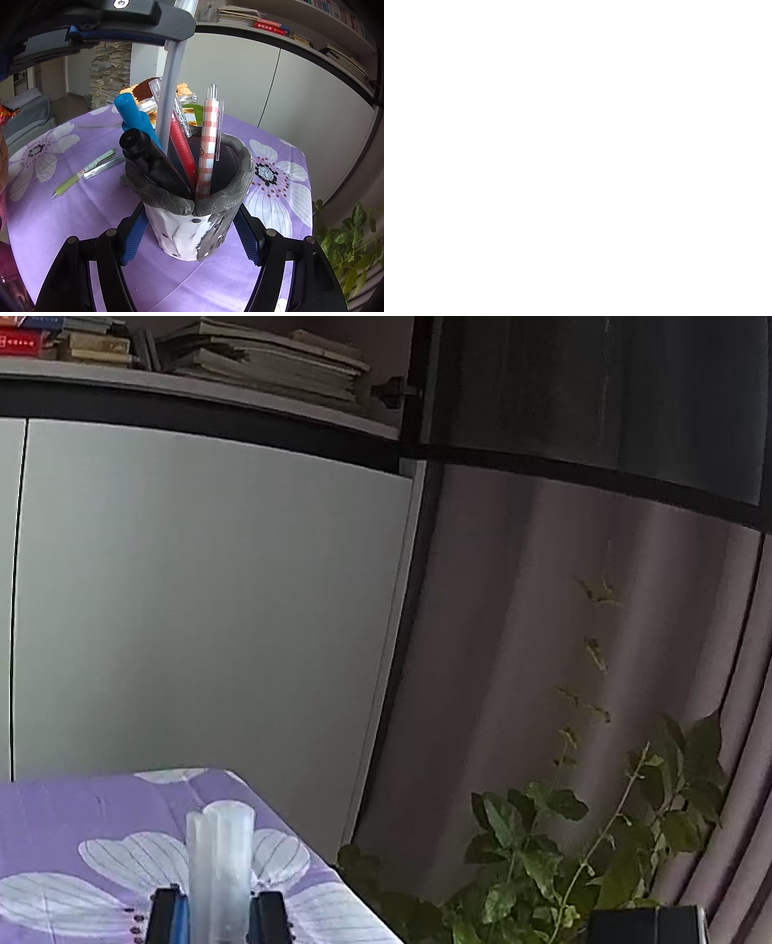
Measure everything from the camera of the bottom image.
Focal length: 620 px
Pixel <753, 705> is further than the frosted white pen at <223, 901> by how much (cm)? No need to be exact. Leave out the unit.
49

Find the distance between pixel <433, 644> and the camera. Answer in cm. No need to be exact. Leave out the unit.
94

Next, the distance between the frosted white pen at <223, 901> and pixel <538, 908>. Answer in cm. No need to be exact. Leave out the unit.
52

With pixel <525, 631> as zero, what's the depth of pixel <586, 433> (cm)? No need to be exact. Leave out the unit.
-13

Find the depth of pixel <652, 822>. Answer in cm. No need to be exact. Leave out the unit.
62

